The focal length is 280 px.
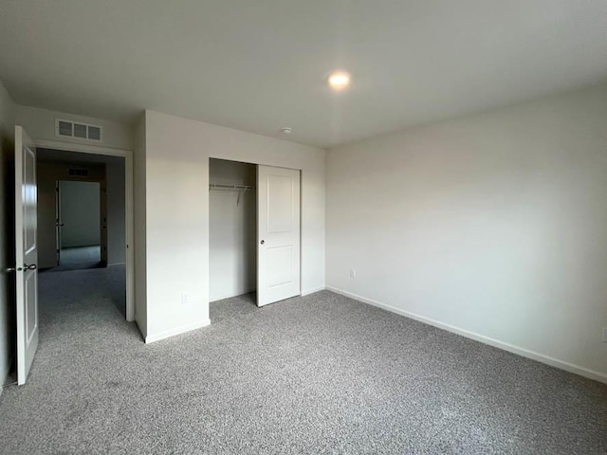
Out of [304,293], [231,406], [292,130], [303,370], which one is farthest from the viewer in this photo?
[304,293]

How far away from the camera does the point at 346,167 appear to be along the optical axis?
437 centimetres

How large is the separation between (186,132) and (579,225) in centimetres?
389

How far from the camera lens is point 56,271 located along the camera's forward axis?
611 centimetres

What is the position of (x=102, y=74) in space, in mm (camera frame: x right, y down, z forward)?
(-1522, -1162, 2109)

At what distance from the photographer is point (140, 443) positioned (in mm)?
1665

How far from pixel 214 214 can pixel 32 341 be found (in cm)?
236

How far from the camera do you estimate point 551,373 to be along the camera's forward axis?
2.41 m

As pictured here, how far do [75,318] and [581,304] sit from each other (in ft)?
17.6

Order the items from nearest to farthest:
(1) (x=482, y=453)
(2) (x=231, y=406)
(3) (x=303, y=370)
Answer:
1. (1) (x=482, y=453)
2. (2) (x=231, y=406)
3. (3) (x=303, y=370)

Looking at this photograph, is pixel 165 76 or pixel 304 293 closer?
pixel 165 76

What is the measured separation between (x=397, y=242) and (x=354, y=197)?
99 centimetres

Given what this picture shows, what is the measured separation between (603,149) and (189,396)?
150 inches

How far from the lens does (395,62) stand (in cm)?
194

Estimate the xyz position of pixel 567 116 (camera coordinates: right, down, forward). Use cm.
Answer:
(228, -96, 240)

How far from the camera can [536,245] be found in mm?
2596

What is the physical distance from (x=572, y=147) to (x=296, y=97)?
244 cm

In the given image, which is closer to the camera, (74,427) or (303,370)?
(74,427)

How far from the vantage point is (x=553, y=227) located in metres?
2.50

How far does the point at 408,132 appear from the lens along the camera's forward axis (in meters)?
3.53

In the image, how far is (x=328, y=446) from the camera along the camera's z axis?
1.65m

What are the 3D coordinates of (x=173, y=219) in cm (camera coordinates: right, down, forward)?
(-143, -9, 305)

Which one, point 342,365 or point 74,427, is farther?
point 342,365
